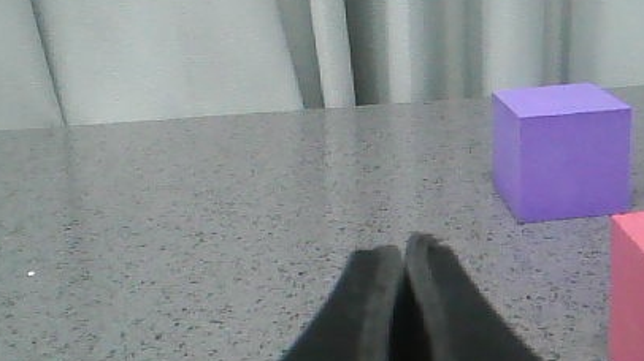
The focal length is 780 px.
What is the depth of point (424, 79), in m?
0.678
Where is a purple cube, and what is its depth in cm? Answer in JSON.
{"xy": [562, 136], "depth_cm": 40.6}
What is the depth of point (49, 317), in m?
0.349
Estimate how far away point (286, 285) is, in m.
0.363
